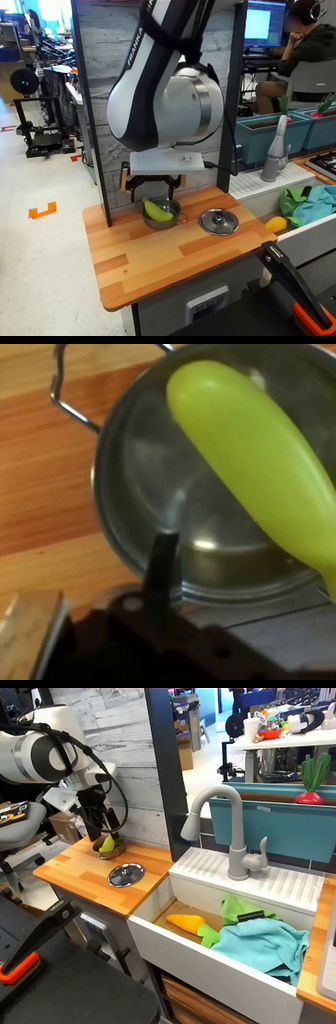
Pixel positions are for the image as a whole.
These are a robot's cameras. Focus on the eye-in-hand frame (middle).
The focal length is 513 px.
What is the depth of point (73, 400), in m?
0.183
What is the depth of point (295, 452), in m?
0.166
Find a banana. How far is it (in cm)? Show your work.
Position in the image: (265, 465)
Opposite edges: (241, 505), (311, 448)
Span in the image = sqrt((311 - 241)^2 + (505 - 448)^2) = 90 px
Real span ≈ 3.0 cm
Depth = focal length * real span / span in the image = 513 * 3.0 / 90 = 17.1 cm
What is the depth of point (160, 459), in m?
0.190
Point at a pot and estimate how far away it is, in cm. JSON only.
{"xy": [150, 474], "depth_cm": 19.2}
